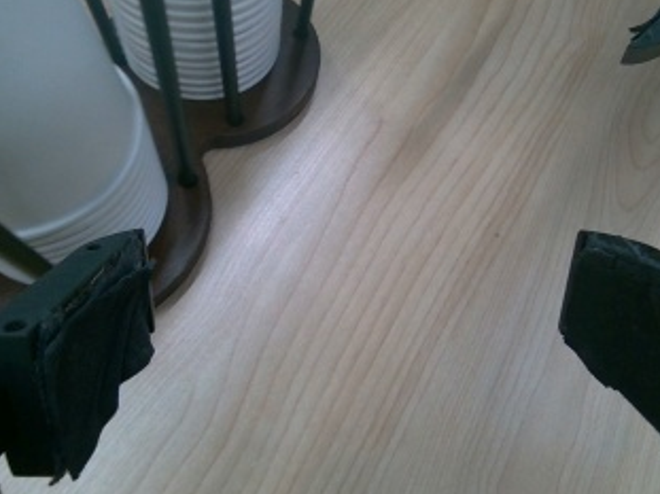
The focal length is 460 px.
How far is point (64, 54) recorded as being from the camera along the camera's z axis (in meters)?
0.105

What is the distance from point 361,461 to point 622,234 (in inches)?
6.68

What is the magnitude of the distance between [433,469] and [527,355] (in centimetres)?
6.4

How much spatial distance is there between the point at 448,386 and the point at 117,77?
0.166 meters

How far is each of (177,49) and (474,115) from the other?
0.503 ft

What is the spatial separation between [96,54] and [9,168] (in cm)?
3.7

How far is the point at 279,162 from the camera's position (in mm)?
219

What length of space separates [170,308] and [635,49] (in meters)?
0.194

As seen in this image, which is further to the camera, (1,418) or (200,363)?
(200,363)

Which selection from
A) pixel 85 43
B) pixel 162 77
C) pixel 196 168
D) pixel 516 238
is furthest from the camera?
pixel 516 238

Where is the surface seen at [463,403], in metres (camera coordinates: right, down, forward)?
(0.054, 0.064, 0.190)

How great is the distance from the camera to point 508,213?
0.748ft

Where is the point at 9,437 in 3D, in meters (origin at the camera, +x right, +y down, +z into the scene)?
(-0.045, 0.027, 0.062)

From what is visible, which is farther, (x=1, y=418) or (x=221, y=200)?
(x=221, y=200)

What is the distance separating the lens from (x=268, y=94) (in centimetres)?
22.0

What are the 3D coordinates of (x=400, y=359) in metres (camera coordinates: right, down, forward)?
(0.029, 0.047, 0.193)

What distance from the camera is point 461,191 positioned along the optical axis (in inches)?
9.00

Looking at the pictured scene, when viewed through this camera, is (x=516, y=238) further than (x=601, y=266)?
Yes

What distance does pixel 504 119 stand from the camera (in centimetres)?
25.0

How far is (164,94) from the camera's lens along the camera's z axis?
0.144 m

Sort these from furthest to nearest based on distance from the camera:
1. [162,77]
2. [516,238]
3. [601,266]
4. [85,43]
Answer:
[516,238]
[162,77]
[85,43]
[601,266]

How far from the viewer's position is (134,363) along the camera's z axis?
0.283ft

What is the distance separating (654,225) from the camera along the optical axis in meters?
0.238
